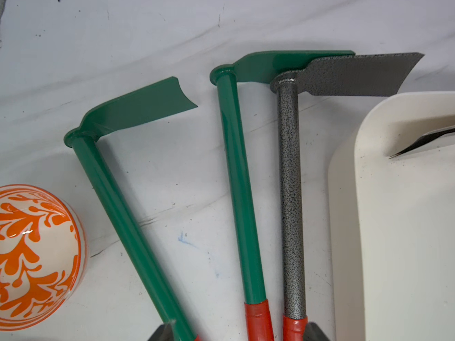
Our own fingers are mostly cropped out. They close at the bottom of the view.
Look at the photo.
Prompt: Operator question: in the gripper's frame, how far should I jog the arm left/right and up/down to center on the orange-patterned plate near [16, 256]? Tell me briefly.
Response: The gripper should go 20.9 centimetres left and 5.9 centimetres down.

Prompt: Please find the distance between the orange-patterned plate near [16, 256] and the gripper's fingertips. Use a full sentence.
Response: Measured at the fingertips, my distance to the orange-patterned plate near [16, 256] is 24.7 centimetres.

